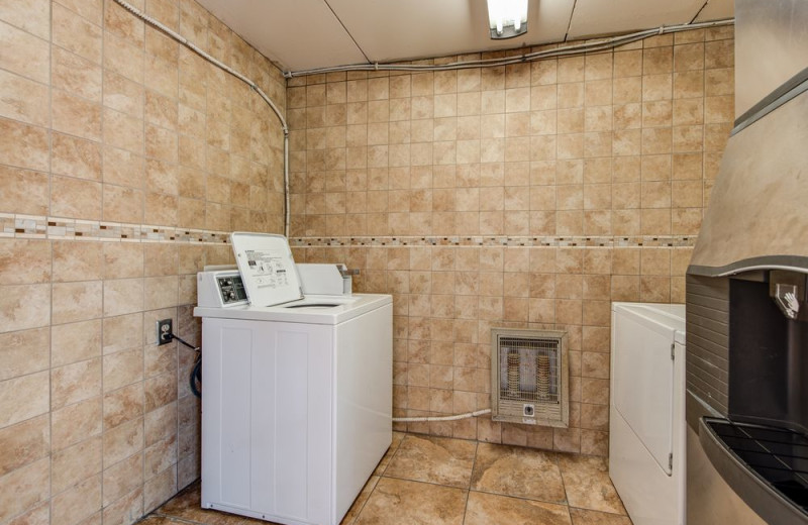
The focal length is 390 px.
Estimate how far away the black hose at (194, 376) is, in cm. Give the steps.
Edge pixels: (197, 354), (197, 398)
True span: about 21.9 cm
Span in pixels = 398 - 354 = 44 px
Depth = focal length * true span / span in pixels = 390 * 21.9 / 44 = 194.1 cm
